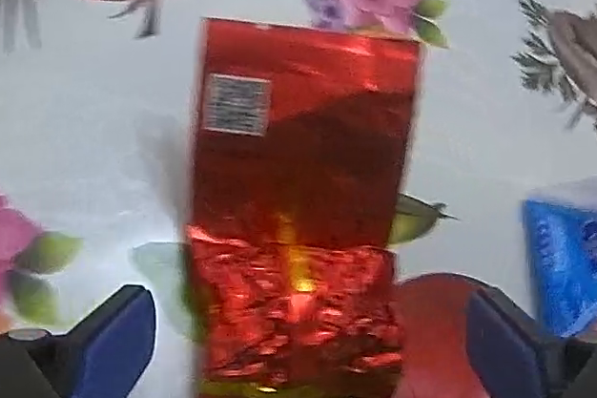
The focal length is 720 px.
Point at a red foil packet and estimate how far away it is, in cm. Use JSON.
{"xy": [300, 149], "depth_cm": 15.3}
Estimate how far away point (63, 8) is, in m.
0.216
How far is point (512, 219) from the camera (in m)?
0.237
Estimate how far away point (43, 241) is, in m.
0.179
